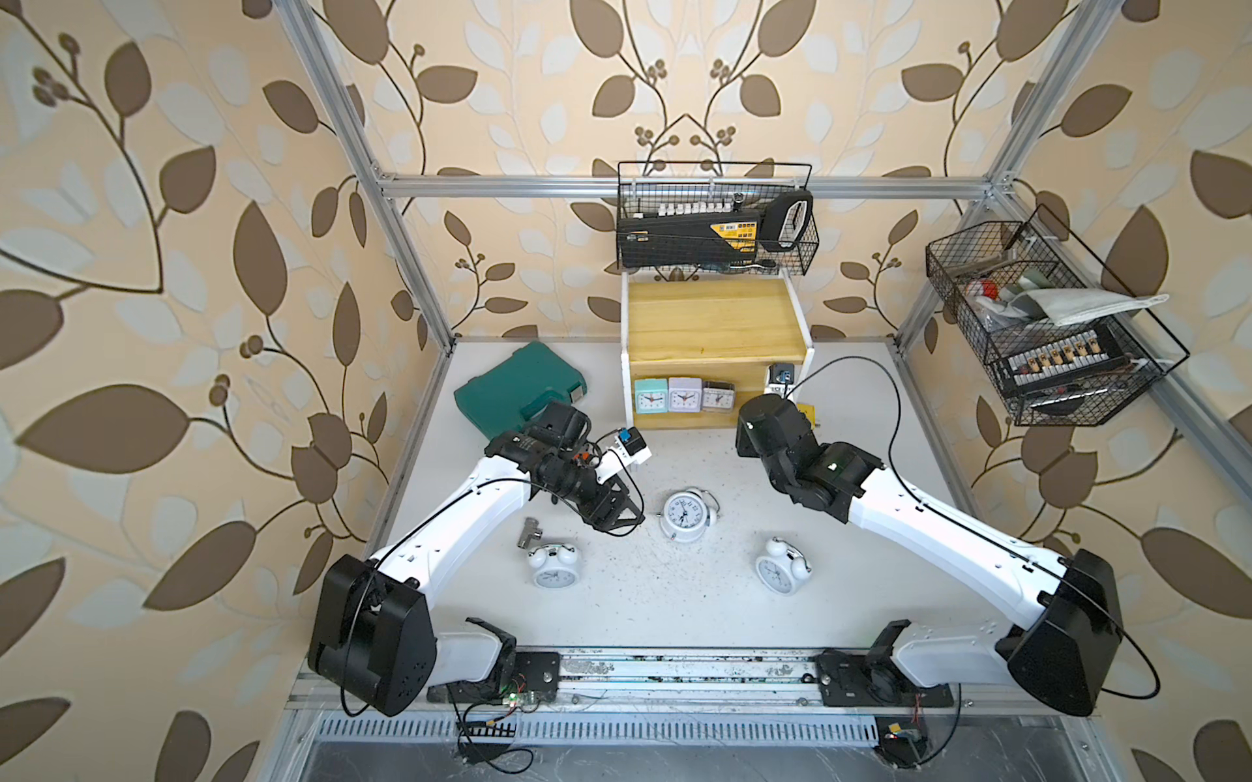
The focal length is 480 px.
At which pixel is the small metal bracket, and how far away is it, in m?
(530, 538), 0.895 m
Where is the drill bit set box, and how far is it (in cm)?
(1094, 352), 65.9 cm
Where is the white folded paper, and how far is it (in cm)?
(1060, 307), 64.8 cm
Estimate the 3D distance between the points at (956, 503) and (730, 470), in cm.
45.3
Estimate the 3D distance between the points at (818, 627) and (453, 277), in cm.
104.7
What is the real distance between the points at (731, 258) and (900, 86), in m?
0.40
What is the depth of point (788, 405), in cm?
58.0
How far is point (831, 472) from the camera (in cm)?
54.6
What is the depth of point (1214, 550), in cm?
58.3
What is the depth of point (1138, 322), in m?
0.68
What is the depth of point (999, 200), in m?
0.91
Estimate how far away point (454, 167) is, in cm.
93.8
